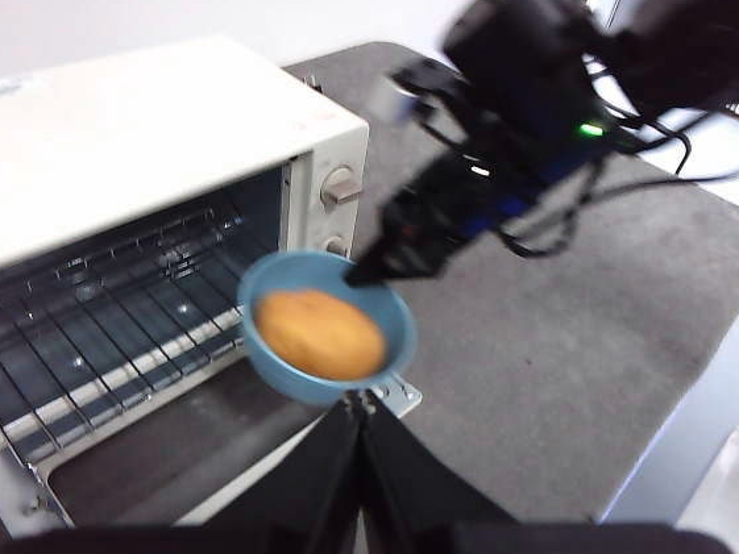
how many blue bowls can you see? there is one blue bowl.
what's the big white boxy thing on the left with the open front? it's a toaster oven.
Estimate the true distance between the surface at x=304, y=292 and the bowl at x=311, y=387. 10.0 centimetres
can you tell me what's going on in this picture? a black robot arm is holding a blue bowl with an orange item in it next to an open white toaster oven on a grey surface.
Let me know the depth of the surface at x=730, y=211. 87.5 centimetres
